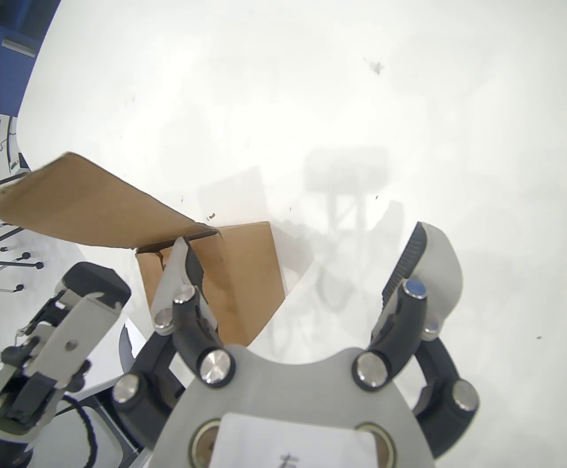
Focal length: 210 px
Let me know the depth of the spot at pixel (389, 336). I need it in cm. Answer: 6.7 centimeters
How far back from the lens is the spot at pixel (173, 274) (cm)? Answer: 8.8 centimeters
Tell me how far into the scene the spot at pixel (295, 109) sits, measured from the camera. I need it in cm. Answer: 18.9 centimeters
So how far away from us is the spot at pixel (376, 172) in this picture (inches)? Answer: 6.9 inches
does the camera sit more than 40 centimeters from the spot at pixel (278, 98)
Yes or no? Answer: no
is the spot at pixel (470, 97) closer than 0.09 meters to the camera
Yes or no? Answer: no
